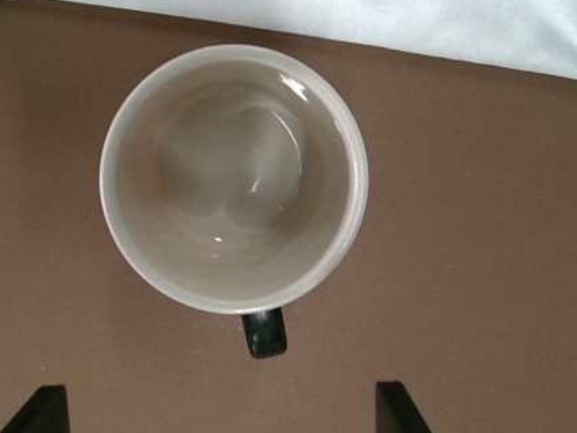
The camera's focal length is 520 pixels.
Operator: Can you tell if your hand is to the right of the small black handle? Return JSON.
Robot: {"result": false}
Operator: In reach or out of reach: with a 250mm straight-line reach from the fingertips, is the cup within reach? Return JSON.
Robot: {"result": true}
Operator: On screen, relative to the small black handle, is the cup up or down? Return JSON.
Robot: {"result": "up"}
Operator: Is a 19mm forward movement of the gripper going to overshoot the small black handle with the fingertips? Return JSON.
Robot: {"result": false}
